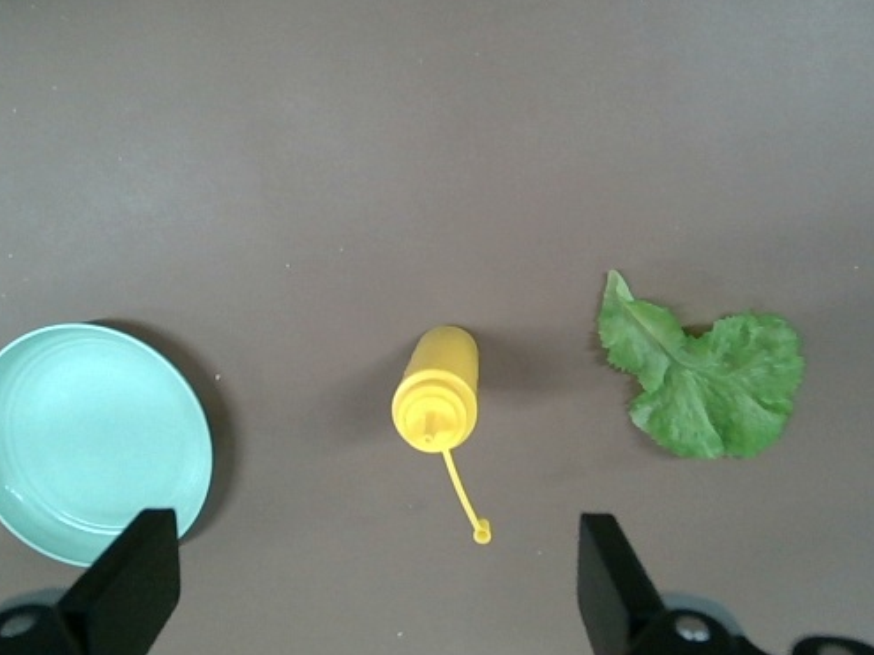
- gap fingertips the green lettuce leaf @ (717, 391): 0.398 m.
- fingertips to the yellow squeeze bottle @ (435, 399): 0.203 m.
